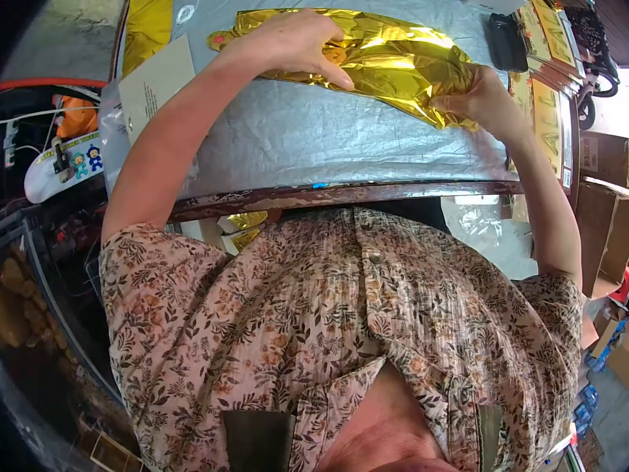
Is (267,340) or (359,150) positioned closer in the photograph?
(267,340)

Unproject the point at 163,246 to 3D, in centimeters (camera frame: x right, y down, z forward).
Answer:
(-14.6, 1.0, 20.1)

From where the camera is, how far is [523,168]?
19.9cm

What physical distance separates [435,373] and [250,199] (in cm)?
31.2

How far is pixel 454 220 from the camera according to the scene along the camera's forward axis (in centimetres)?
105.1

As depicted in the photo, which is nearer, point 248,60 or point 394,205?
point 248,60

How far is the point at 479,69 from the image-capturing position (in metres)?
0.186

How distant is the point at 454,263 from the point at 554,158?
282mm

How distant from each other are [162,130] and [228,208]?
6.62 inches

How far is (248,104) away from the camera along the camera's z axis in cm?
29.8

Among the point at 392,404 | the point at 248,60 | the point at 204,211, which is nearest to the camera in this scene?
the point at 392,404

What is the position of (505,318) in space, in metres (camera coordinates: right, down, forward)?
(0.213, 0.095, 0.199)

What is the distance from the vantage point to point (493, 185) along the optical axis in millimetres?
284

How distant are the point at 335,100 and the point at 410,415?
1.164ft

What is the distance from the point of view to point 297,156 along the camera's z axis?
31.6 centimetres

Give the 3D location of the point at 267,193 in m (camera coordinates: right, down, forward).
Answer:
(-0.066, -0.060, 0.337)

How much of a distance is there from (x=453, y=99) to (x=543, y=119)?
0.208 meters

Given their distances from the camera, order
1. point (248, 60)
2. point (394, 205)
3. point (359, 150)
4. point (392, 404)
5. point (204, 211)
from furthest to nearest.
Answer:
point (394, 205) > point (204, 211) > point (359, 150) > point (248, 60) > point (392, 404)

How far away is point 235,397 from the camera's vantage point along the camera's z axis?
0.470ft

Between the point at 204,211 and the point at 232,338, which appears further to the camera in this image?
the point at 204,211

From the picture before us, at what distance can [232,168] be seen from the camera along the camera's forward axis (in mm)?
328

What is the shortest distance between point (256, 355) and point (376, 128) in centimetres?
29.7

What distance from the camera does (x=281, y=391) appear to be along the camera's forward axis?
0.154 meters
